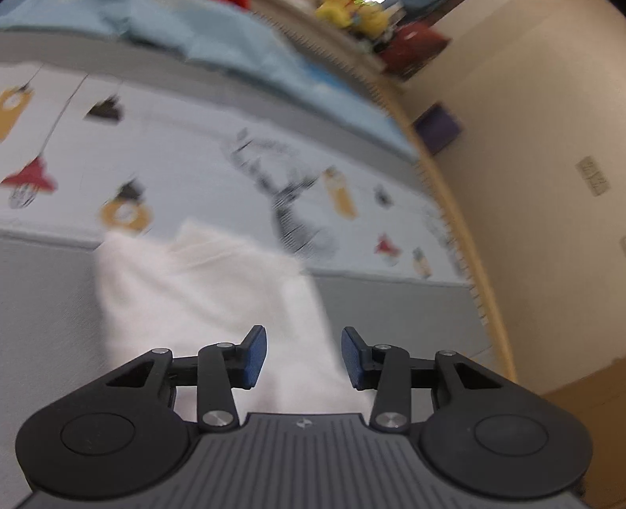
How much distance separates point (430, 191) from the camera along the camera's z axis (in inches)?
39.69

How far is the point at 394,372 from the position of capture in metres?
0.083

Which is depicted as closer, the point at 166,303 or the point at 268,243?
the point at 166,303

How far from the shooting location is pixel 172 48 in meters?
0.463

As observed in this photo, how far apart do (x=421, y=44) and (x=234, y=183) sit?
1.337 m

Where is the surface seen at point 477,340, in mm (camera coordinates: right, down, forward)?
(473, 244, 724)

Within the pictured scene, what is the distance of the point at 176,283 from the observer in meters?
0.288

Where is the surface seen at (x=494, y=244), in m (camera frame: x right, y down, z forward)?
(0.823, -0.048, 1.156)

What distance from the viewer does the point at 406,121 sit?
118.0 cm

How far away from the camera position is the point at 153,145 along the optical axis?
1.148 feet

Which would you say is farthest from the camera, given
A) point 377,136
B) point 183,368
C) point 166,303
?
point 377,136

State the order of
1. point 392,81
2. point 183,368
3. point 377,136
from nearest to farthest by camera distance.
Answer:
point 183,368 → point 377,136 → point 392,81

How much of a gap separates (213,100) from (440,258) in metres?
0.693

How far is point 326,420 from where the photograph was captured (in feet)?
0.196

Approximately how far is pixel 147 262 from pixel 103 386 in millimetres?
247

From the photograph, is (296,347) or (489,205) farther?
(489,205)

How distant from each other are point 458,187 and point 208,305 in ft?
4.535

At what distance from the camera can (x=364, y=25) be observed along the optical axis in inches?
42.49

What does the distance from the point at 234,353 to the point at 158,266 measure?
228 millimetres

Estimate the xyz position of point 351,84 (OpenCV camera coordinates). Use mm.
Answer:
(159, -700, 1062)

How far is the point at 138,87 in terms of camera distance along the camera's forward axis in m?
0.376

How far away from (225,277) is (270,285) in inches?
2.43

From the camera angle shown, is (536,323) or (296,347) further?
(536,323)
